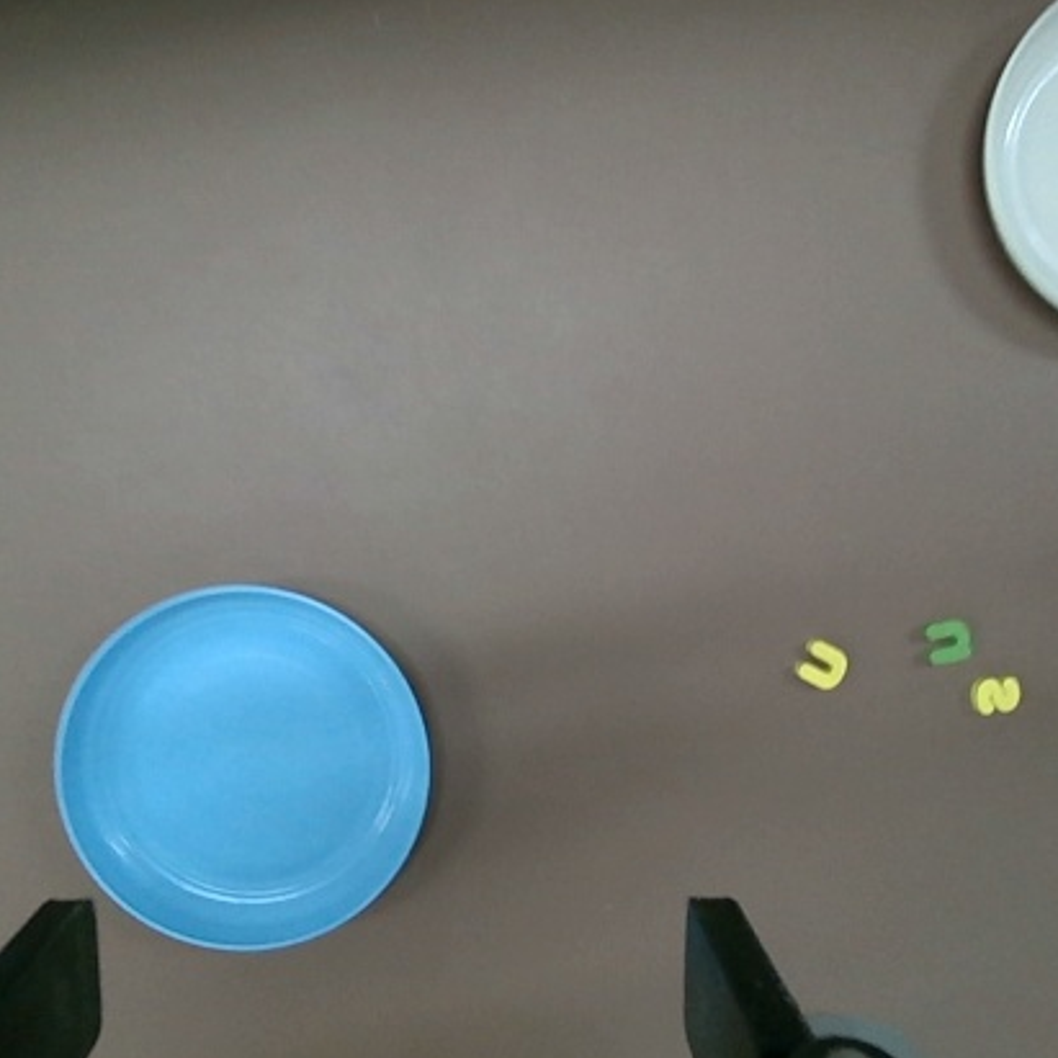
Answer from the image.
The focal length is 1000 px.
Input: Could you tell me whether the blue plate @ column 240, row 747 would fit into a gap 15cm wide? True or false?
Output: false
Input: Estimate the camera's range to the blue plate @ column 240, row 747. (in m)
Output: About 0.545m.
